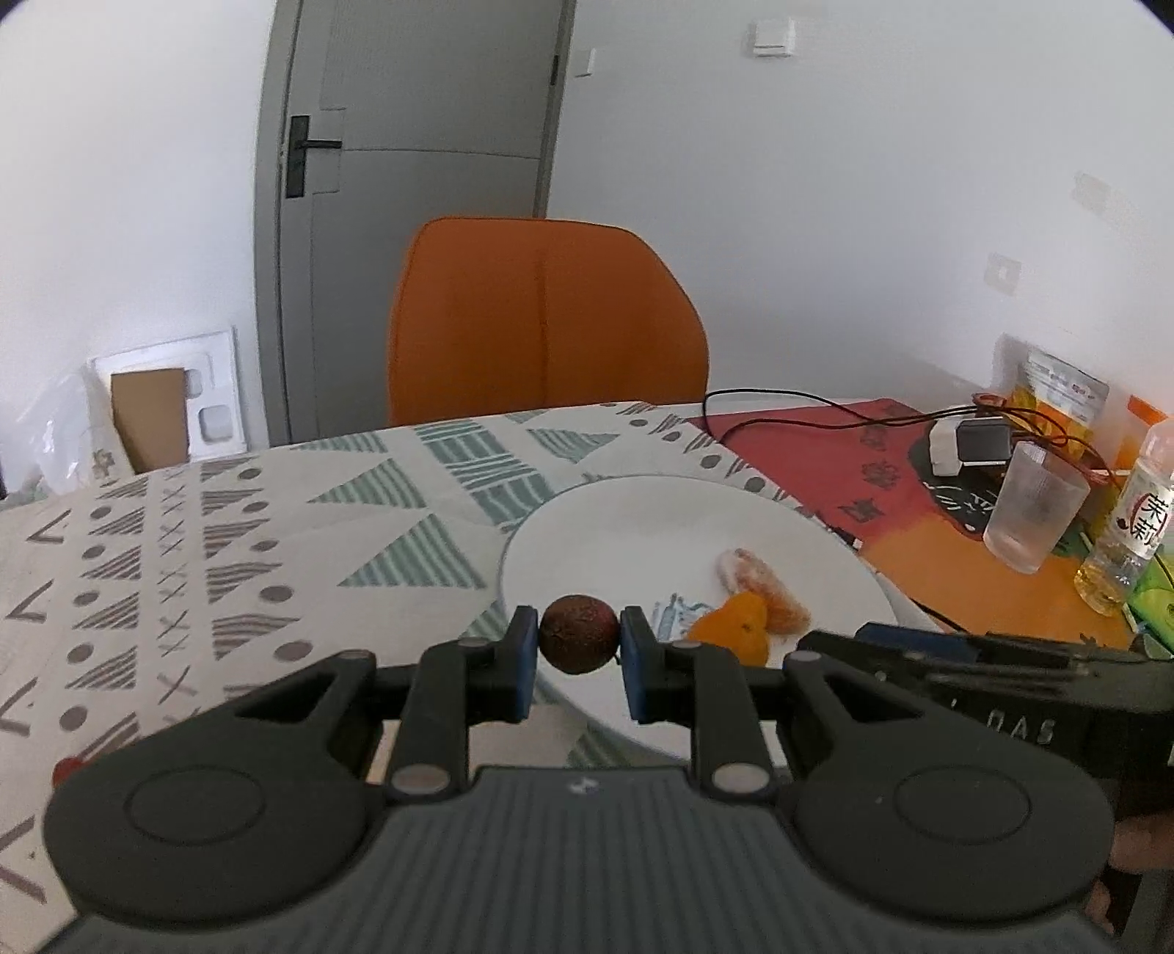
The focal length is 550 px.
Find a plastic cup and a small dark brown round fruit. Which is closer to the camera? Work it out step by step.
Plastic cup: pixel (1035, 518), depth ≈ 36.5 cm
Small dark brown round fruit: pixel (580, 633), depth ≈ 13.6 cm
Compare the depths: 13.6 < 36.5
Closer: small dark brown round fruit
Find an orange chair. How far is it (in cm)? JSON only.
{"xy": [544, 323], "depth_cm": 73.7}
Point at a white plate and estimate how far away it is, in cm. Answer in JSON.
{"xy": [632, 522], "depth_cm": 32.4}
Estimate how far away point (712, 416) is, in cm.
55.6
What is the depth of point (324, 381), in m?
1.48
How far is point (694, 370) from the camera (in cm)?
78.3
